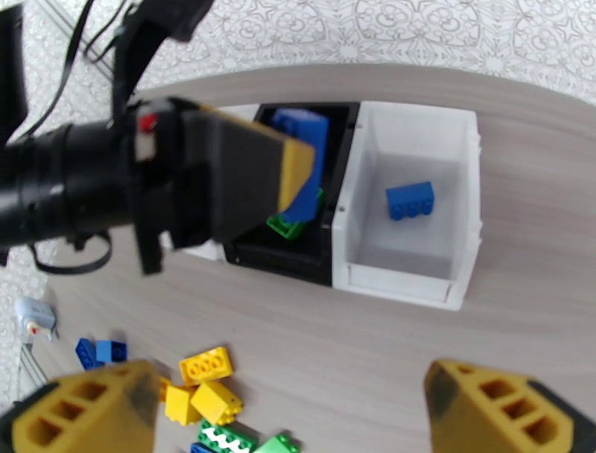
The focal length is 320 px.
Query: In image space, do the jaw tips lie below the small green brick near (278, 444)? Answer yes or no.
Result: No.
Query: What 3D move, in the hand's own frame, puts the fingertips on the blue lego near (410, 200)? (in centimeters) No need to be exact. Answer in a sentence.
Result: In gripper coordinates, the offset from the fingertips to the blue lego near (410, 200) is 11cm to the right, 2cm down and 21cm forward.
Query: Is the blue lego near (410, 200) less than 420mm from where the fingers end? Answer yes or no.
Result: yes
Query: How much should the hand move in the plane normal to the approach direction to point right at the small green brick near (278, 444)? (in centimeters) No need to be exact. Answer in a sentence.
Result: To center the small green brick near (278, 444) on the tool axis, the gripper moves 2cm to the left and 22cm down.
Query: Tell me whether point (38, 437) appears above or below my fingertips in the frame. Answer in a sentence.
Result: Point (38, 437) appears below the fingertips in the frame.
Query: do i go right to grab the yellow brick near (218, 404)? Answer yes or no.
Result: no
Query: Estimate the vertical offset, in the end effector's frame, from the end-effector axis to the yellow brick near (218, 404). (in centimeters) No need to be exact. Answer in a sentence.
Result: In the tool frame, the vertical correction needed to align with the yellow brick near (218, 404) is 20cm down.
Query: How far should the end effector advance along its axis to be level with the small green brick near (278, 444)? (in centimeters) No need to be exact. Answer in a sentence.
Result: The fingertips would draw even with the small green brick near (278, 444) after a forward move of 7cm.
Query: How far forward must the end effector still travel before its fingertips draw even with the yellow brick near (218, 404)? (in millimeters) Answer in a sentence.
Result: Counting only the direction the gripper points, the yellow brick near (218, 404) is ahead of the jaw tips by 100mm.
